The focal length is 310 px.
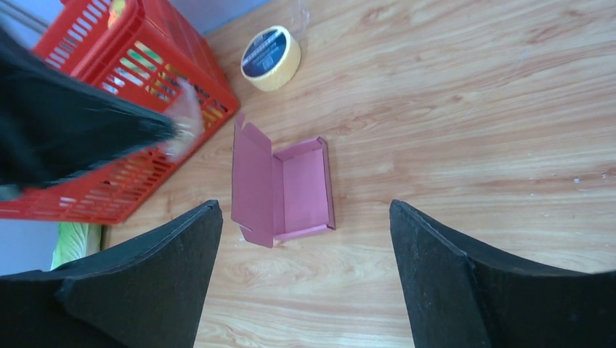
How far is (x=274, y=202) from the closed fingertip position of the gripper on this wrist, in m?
0.285

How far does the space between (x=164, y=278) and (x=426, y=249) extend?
0.082 meters

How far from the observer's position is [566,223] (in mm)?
279

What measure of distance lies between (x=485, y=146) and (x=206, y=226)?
1.045 feet

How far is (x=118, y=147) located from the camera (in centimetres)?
20.3

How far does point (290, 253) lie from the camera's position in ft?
1.383

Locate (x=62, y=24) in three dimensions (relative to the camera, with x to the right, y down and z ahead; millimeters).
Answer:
(-455, -278, 579)

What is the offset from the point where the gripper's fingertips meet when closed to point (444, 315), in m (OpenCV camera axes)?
(0.046, 0.023, -0.060)

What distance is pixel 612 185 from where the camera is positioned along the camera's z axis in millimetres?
272

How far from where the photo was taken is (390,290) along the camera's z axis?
1.116 ft

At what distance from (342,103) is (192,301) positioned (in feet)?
1.270

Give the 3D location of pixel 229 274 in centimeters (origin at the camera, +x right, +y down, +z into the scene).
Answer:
(-11.2, 15.3, 46.5)

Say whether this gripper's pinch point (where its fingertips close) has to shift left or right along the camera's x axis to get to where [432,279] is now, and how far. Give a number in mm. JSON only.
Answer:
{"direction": "right", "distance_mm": 46}

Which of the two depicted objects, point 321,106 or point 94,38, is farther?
point 94,38

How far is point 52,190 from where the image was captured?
0.508 m

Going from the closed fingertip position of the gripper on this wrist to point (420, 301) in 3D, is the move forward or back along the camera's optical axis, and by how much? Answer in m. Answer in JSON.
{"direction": "back", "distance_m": 0.040}

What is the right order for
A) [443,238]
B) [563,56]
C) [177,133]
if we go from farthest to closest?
[563,56], [177,133], [443,238]

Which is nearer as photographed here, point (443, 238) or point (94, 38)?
point (443, 238)

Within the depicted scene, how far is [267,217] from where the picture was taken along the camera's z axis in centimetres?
40.4

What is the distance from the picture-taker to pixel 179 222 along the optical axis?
4.51 inches

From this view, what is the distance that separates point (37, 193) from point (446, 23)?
0.665 m

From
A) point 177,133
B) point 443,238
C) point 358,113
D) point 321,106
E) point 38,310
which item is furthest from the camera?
point 321,106

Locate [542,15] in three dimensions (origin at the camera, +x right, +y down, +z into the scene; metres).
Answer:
(0.268, -0.177, 0.348)

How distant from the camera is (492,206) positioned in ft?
1.031

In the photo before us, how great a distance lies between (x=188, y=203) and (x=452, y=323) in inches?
21.61

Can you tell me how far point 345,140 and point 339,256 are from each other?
0.515 feet

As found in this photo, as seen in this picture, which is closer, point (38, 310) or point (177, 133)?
point (38, 310)
